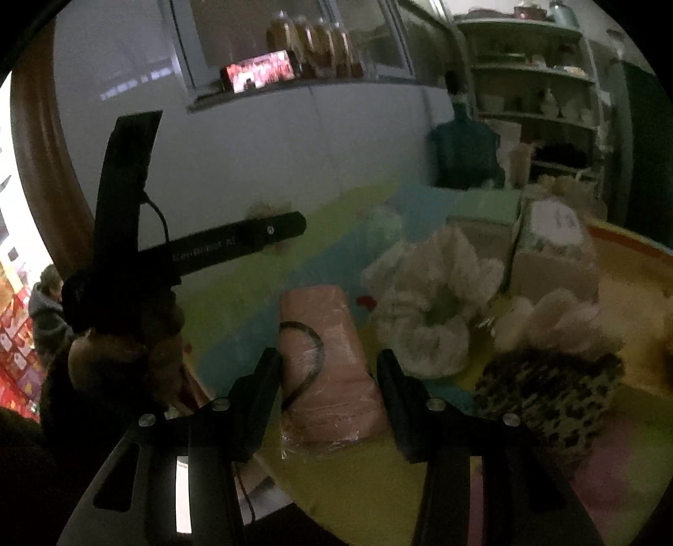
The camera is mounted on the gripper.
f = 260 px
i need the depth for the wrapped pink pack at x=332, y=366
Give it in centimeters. Approximately 10.7 centimeters
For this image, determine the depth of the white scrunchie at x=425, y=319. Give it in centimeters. Approximately 16.1 centimeters
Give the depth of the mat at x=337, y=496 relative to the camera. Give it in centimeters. Approximately 11.7 centimeters
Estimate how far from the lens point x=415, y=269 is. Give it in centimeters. Approximately 16.3 centimeters
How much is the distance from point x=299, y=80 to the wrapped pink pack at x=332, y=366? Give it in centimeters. Approximately 51.5 centimeters
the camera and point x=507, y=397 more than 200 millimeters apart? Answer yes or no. No
